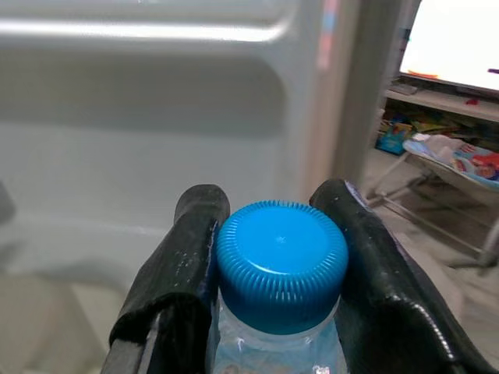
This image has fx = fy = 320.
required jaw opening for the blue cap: 2.7 centimeters
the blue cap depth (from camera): 6.7 centimeters
